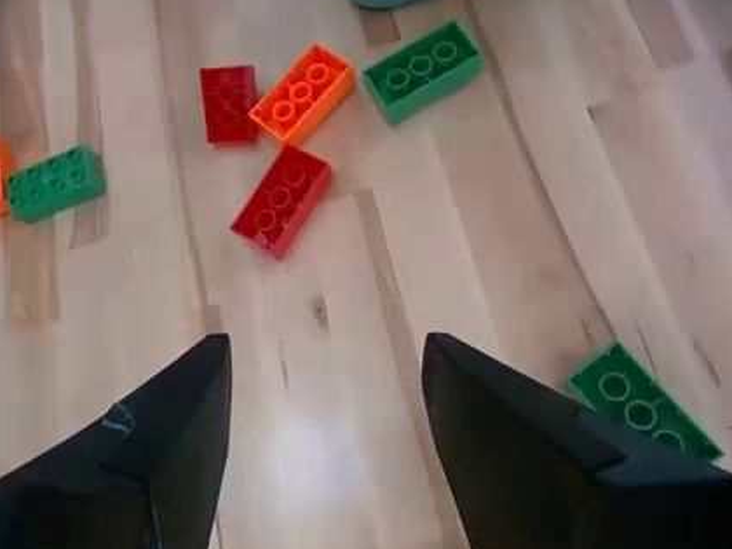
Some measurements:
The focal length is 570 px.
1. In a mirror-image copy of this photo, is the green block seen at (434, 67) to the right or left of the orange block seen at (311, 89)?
left
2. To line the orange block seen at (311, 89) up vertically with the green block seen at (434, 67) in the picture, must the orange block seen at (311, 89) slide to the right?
yes
